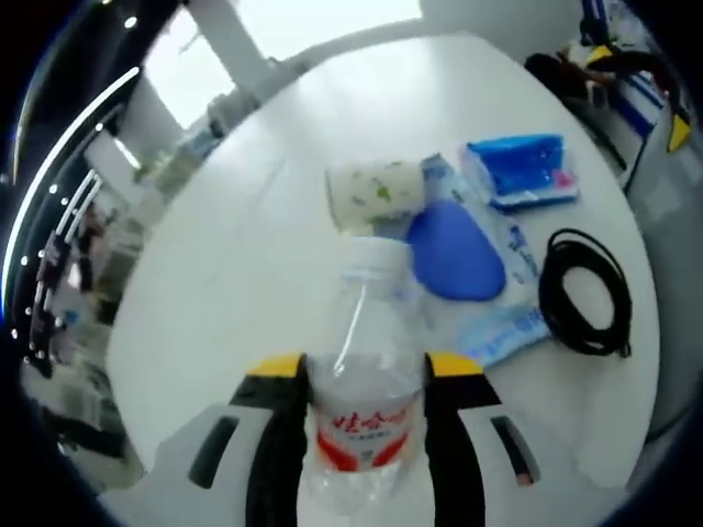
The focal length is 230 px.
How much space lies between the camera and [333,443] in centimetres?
7.8

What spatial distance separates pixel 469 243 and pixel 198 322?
0.354 metres

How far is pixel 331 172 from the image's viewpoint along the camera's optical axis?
184mm

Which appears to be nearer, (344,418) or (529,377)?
(344,418)

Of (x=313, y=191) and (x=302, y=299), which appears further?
(x=313, y=191)

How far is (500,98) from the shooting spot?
1.060ft

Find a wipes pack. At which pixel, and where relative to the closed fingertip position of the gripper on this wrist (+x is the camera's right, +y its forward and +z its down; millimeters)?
[501, 329], offset (105, 19, 2)

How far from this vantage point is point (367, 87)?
1.780 ft

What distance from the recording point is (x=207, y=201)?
0.482 m

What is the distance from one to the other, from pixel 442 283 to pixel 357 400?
12.4cm

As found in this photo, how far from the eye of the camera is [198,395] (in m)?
0.202

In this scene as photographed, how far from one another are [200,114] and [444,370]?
4365 mm

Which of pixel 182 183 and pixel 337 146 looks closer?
pixel 337 146

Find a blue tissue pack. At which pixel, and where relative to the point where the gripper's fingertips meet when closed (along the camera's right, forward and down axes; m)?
(525, 172), offset (0.179, 0.070, -0.142)

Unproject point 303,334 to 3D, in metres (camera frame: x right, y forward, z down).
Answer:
(-0.054, 0.207, 0.072)

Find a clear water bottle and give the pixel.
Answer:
(368, 329)

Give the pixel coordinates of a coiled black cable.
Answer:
(588, 291)

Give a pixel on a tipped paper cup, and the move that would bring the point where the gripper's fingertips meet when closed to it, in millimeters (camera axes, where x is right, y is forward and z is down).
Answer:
(376, 194), offset (15, 61, -102)

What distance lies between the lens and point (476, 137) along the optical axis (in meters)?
0.276

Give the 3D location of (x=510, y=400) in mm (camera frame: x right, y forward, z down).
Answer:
(108, 120, 103)

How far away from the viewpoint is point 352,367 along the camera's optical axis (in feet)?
0.277

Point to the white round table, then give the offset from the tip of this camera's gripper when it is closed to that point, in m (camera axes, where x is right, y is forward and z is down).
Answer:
(242, 273), offset (-0.156, 0.158, -0.029)

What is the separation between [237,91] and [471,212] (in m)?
2.384
